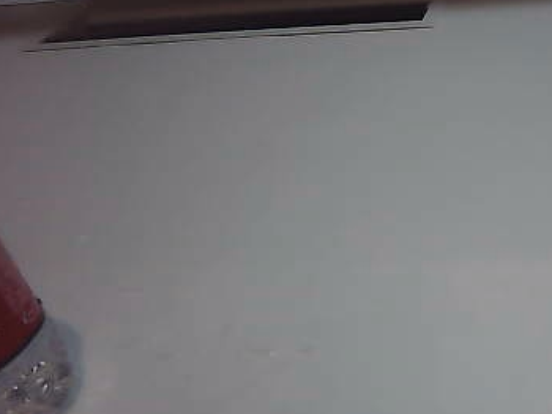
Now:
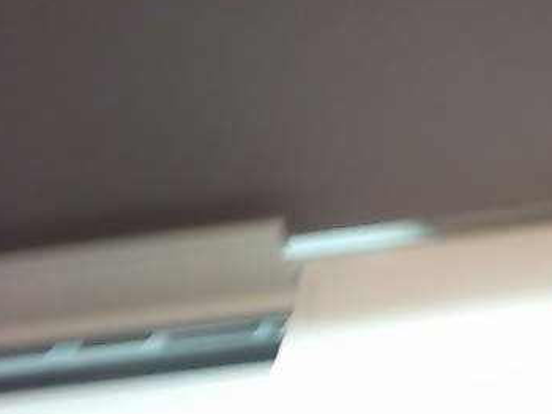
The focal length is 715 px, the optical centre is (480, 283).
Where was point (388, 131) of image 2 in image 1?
out of view
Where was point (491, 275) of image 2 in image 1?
out of view
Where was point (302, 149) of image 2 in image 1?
out of view
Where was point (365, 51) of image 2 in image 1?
out of view
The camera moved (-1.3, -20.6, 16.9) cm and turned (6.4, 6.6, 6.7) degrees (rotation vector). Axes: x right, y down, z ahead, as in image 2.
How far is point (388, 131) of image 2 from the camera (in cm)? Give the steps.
In image 1: out of view, so can't triangulate
Depth ≈ 50.8 cm
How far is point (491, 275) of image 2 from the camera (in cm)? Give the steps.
In image 1: out of view, so can't triangulate
Depth ≈ 53.5 cm
